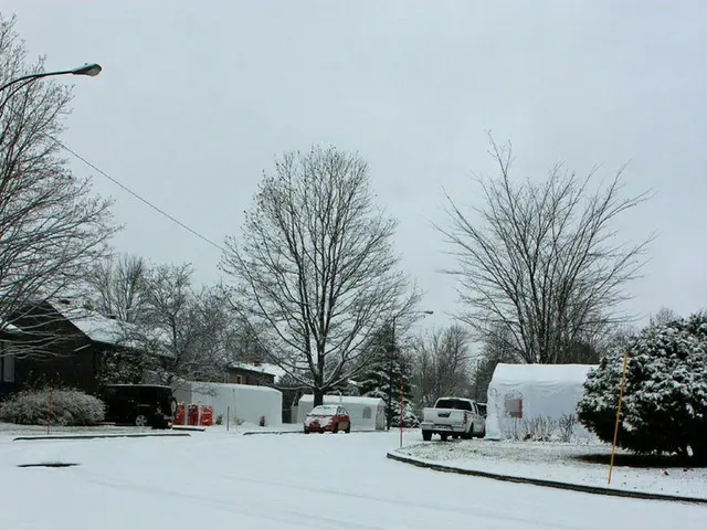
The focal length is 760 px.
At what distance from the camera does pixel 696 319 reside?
66.0 feet

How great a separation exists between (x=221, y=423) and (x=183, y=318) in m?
7.43

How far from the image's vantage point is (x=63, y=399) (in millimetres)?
31766

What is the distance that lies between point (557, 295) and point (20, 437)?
2438cm

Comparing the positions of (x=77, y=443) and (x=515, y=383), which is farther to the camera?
(x=515, y=383)

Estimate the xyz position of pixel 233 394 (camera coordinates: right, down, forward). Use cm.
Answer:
(-778, 843, 4953)

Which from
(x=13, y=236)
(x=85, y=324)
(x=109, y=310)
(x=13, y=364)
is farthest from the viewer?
(x=109, y=310)

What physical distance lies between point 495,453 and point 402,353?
4949 centimetres

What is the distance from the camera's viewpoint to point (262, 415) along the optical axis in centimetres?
5228

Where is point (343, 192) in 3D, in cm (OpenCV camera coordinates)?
(-69, -474, 4997)

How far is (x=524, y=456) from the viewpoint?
20562 mm

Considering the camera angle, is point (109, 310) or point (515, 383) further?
point (109, 310)

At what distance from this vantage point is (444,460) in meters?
18.9

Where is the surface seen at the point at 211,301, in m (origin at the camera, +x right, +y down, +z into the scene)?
(-9.82, 2.56, 52.78)

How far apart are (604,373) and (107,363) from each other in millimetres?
33851

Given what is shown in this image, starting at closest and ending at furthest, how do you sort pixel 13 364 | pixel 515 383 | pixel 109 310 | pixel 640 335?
pixel 640 335 → pixel 515 383 → pixel 13 364 → pixel 109 310

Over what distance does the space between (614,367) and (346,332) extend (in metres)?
31.3

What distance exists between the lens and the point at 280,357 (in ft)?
163

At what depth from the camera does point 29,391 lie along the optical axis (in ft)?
114

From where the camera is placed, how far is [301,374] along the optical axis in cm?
5256

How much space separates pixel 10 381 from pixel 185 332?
1197 cm

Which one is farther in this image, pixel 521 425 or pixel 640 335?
pixel 521 425

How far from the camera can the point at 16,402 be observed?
3178 centimetres
